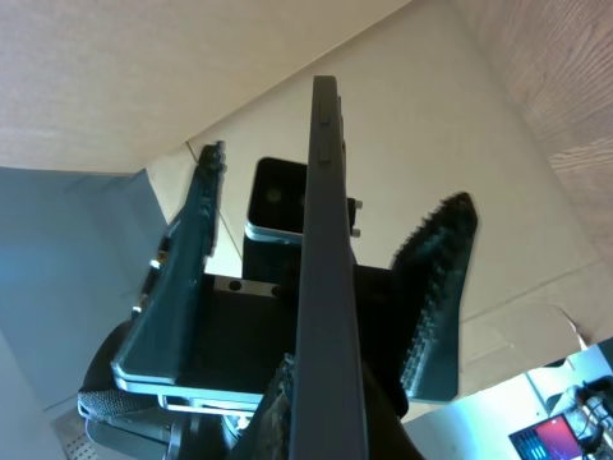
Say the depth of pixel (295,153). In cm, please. 85.9 cm
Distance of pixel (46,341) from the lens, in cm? 244.4 cm
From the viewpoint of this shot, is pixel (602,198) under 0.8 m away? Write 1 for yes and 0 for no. 1
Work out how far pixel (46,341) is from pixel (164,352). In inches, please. 108.9 in
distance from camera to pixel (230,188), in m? 0.890 m
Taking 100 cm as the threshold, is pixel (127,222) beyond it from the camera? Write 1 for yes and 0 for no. 1
